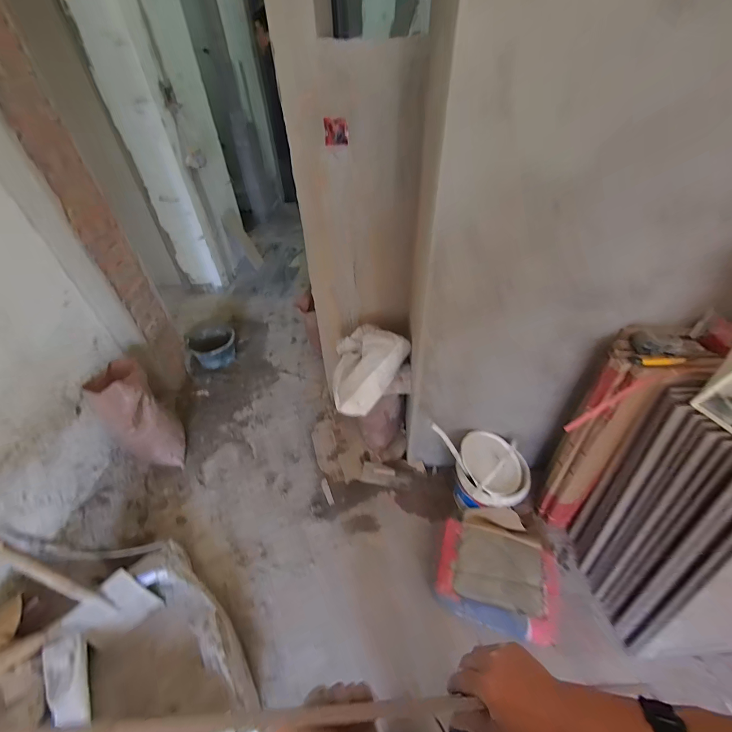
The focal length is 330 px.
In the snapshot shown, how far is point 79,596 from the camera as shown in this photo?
0.98 m

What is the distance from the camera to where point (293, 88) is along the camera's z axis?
890mm

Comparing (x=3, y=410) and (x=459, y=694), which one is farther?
(x=3, y=410)

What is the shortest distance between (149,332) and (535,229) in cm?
165.5

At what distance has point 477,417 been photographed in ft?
4.00

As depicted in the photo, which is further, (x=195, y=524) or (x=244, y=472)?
(x=244, y=472)

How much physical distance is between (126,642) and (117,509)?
52.1cm

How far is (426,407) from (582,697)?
3.011 feet

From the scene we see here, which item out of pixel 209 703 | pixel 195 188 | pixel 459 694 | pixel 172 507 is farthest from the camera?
pixel 195 188

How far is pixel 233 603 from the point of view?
3.720 ft

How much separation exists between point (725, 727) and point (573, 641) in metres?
0.98

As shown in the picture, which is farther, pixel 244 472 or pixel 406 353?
pixel 244 472

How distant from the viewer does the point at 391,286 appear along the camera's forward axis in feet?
4.25

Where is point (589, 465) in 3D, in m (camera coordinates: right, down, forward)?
(0.733, 0.324, 1.091)

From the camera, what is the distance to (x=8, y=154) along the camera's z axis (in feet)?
3.49

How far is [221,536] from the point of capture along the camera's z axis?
4.247 feet

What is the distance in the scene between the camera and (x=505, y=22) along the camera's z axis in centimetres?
55.1

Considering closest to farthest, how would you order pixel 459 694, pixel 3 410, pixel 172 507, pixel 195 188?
pixel 459 694
pixel 3 410
pixel 172 507
pixel 195 188

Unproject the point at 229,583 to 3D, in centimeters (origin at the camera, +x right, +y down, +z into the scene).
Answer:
(-48.4, 76.9, 117.7)

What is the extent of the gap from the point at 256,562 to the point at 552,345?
1.28 m

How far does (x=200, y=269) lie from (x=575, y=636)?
2.69 m

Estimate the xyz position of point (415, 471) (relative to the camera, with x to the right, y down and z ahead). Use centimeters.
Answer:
(22.3, 47.3, 148.9)

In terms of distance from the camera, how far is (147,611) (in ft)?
3.58
